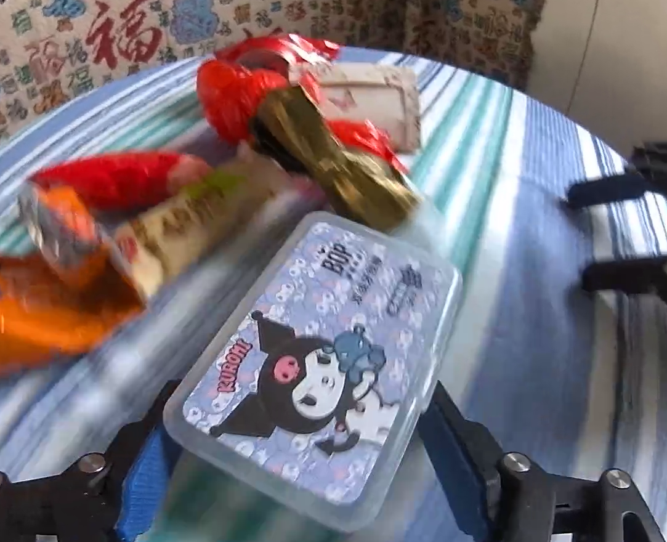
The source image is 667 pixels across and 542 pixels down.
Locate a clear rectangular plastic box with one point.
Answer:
(315, 367)

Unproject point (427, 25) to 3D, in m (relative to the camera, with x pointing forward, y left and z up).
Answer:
(0.766, -0.240, 0.595)

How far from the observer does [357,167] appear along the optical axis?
132mm

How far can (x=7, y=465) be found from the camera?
0.293 ft

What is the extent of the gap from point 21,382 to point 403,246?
0.16 metres

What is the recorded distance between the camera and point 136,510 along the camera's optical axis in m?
0.06

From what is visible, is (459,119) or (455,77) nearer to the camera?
(459,119)

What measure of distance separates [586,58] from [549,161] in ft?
2.09

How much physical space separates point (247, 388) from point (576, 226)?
20.0cm

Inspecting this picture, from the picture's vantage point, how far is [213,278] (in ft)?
0.50

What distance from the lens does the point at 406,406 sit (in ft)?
0.29

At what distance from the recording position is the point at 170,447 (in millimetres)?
89

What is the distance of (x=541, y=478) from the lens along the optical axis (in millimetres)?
65

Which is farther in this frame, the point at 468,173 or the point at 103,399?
the point at 468,173

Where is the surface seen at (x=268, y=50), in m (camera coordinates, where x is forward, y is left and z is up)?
(0.224, 0.041, 0.150)

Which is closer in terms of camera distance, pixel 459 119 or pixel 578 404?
pixel 578 404

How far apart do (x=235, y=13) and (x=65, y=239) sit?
61.7 centimetres

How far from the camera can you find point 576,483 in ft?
0.21
